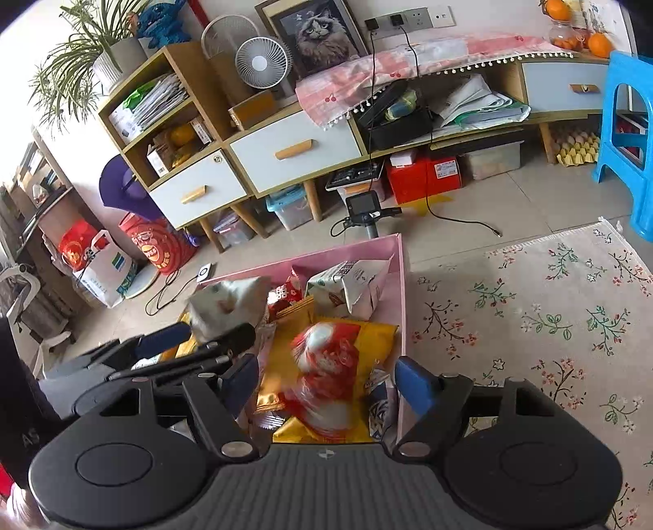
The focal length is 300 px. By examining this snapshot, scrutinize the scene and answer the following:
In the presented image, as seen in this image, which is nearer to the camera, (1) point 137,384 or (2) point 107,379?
(1) point 137,384

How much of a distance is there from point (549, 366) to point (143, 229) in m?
1.408

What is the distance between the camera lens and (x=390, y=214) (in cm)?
82.6

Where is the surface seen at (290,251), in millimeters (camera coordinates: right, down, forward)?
(-125, -125, 1012)

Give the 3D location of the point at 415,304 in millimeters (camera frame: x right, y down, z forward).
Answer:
(77, 14, 258)

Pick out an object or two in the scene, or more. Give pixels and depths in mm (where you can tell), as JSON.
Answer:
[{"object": "floral cloth", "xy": [531, 318], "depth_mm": 200}, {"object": "white packet", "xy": [229, 304]}, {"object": "red snack packet", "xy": [327, 371]}]

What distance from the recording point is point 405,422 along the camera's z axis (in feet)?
0.486

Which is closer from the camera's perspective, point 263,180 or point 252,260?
point 263,180

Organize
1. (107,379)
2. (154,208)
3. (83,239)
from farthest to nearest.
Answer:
(83,239), (154,208), (107,379)

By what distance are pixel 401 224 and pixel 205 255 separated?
2.809 ft

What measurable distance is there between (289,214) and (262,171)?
0.683 ft

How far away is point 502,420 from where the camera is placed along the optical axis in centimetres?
6.1

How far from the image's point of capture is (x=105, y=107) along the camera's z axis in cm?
71.0

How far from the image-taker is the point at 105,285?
1.325m

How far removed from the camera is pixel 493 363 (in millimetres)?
193

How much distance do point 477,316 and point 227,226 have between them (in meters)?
1.065

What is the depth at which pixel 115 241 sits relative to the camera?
1.411 m

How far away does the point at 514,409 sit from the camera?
64 millimetres
